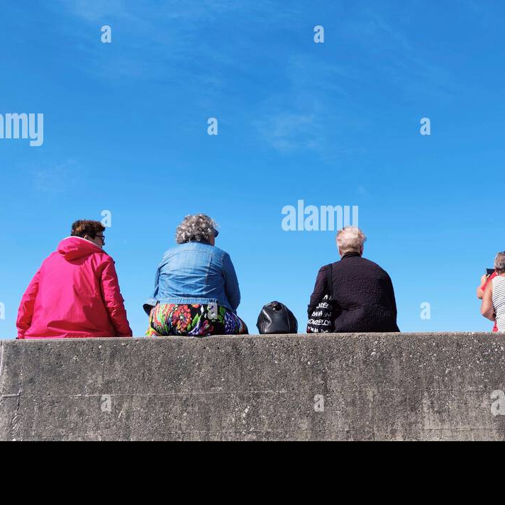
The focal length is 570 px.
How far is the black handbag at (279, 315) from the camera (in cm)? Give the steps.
Endpoints: (256, 323), (297, 323)
True span ≈ 34.5 cm
Apparent span = 297 - 256 = 41 px
Distance from the camera = focal length * true span / apparent span = 570 * 34.5 / 41 = 479.6 cm
